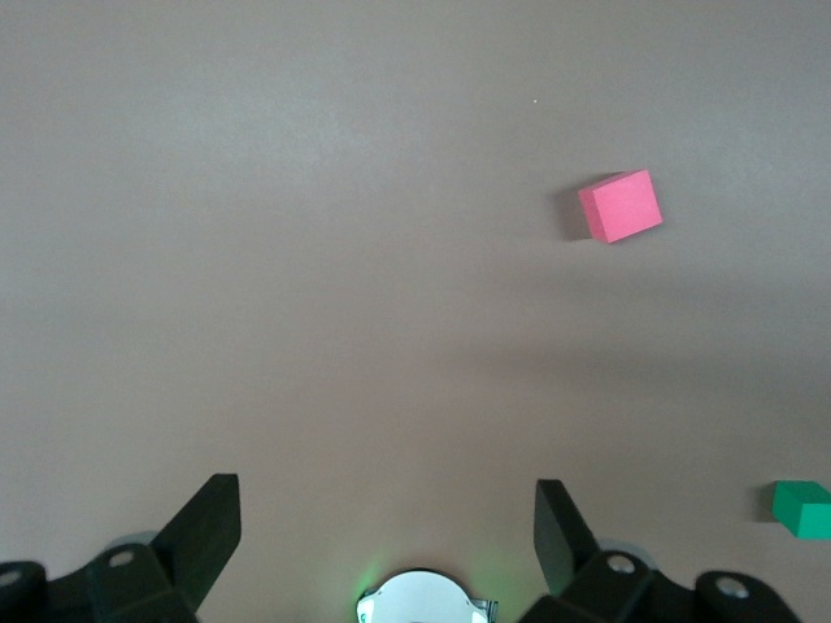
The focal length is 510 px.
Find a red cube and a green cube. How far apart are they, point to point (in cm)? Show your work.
Red cube: pixel (622, 205), depth: about 52.6 cm
Green cube: pixel (805, 508), depth: about 60.7 cm
Gap in the image plane: about 43.4 cm
Depth gap = 60.7 - 52.6 = 8.1 cm
Straight-line distance = sqrt(gap in the image plane^2 + depth gap^2) = sqrt(43.4^2 + 8.1^2) = 44.1 cm
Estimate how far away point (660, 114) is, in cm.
55.8
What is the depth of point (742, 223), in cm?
58.0
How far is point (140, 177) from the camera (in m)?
0.610
